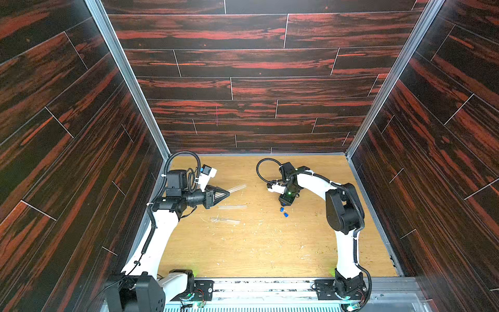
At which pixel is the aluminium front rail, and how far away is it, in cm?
(240, 294), 75.1 cm
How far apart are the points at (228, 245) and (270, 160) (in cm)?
43.0
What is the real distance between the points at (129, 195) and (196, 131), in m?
0.479
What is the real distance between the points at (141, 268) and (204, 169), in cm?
34.1
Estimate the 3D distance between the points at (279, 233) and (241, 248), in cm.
19.0
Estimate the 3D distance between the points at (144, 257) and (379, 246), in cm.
94.5
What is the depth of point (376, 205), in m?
0.995
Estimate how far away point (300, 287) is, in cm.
77.5
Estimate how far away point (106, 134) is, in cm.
74.0
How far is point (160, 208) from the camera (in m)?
0.541
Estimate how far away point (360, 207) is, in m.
0.575
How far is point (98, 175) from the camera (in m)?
0.696
